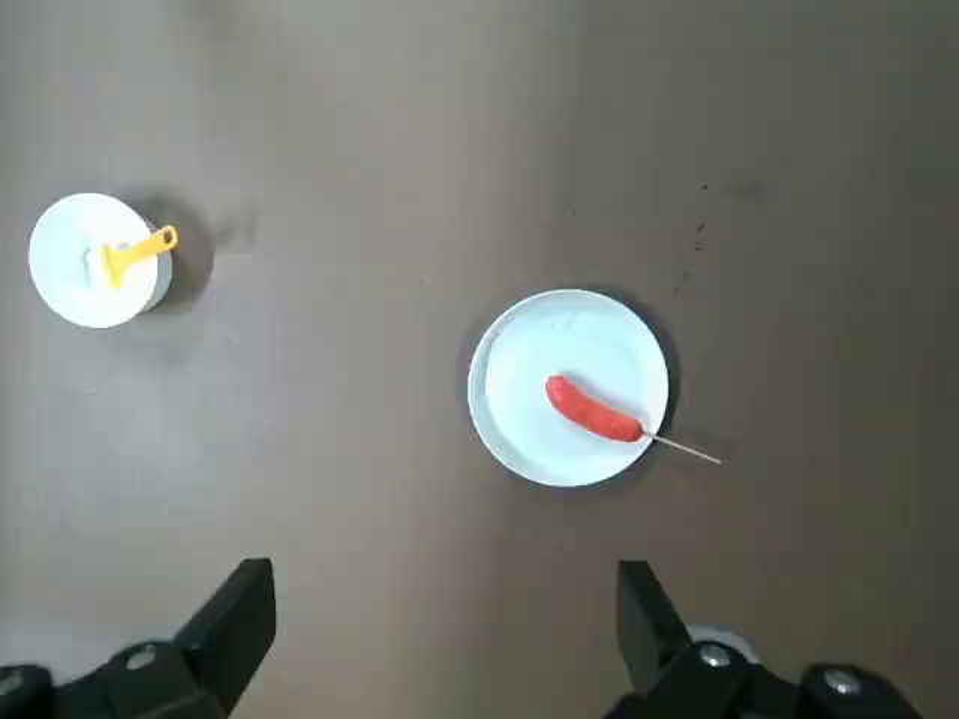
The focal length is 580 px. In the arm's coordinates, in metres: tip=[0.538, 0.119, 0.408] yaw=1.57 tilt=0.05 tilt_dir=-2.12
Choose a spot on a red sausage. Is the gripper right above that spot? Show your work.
Red sausage: at (597, 418)
Going straight down, the gripper lands at: (492, 382)
Gap right in the image ≈ 0.094 m
Gap up in the image ≈ -0.030 m
Image right, in the arm's axes = (cos(yaw), sin(yaw)) = (cos(1.57), sin(1.57)) = (0.001, 1.000)
Image up, in the arm's axes = (-sin(yaw), cos(yaw)) = (-1.000, 0.001)
Move = gap right · image right + gap up · image up = 0.094 · (0.001, 1.000) + (-0.030) · (-1.000, 0.001) = (0.030, 0.094) m
Goal = tip + move = (0.538, 0.119) + (0.030, 0.094) = (0.568, 0.213) m
Distance to move = √(0.030² + 0.094²) = 0.099 m
Lined up (within 0.02 m)? 0.099 ≥ 0.02, so no
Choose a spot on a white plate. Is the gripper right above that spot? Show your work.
White plate: at (580, 336)
Going straight down, the gripper lands at: (492, 382)
Gap right in the image ≈ 0.082 m
Gap up in the image ≈ 0.043 m
Image right, in the arm's axes = (cos(yaw), sin(yaw)) = (cos(1.57), sin(1.57)) = (0.001, 1.000)
Image up, in the arm's axes = (-sin(yaw), cos(yaw)) = (-1.000, 0.001)
Move = gap right · image right + gap up · image up = 0.082 · (0.001, 1.000) + 0.043 · (-1.000, 0.001) = (-0.043, 0.082) m
Goal = tip + move = (0.538, 0.119) + (-0.043, 0.082) = (0.495, 0.201) m
Distance to move = √((-0.043)² + 0.082²) = 0.093 m
Lined up (within 0.02 m)? 0.093 ≥ 0.02, so no
